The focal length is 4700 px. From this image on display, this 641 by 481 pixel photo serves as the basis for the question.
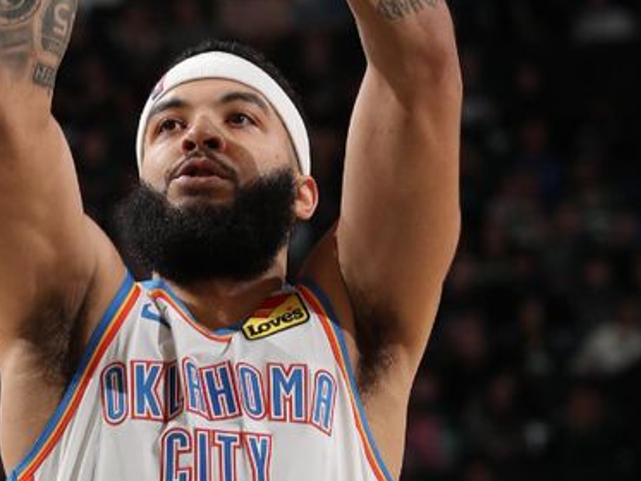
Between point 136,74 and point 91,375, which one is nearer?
point 91,375

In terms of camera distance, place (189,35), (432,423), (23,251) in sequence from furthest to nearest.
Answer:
(189,35), (432,423), (23,251)

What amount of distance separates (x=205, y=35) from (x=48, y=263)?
66.4 ft

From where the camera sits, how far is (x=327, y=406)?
7313mm

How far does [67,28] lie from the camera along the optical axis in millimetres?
7204

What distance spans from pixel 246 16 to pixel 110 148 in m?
3.33

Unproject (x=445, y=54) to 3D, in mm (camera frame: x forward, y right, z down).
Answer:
(7551, 202, -299)

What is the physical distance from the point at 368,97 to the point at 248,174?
0.23m

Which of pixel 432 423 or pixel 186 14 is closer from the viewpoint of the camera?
pixel 432 423

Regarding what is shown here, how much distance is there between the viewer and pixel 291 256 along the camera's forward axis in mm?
22508

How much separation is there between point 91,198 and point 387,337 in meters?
16.1

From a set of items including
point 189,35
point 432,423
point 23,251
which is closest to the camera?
point 23,251

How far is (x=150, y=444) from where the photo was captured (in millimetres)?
7102

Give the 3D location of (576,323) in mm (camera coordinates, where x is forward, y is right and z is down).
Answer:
(24527, 1333, 434)

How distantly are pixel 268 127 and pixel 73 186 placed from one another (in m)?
0.63

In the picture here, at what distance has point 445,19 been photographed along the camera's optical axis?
7.61 metres

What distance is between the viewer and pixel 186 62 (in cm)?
805

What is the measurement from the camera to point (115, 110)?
25803 millimetres

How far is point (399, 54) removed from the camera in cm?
753

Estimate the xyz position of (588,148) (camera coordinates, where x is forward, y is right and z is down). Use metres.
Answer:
(27.71, 1.58, -0.54)

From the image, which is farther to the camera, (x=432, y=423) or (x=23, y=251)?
(x=432, y=423)

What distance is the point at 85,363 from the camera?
731cm

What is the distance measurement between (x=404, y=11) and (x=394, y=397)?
627 mm
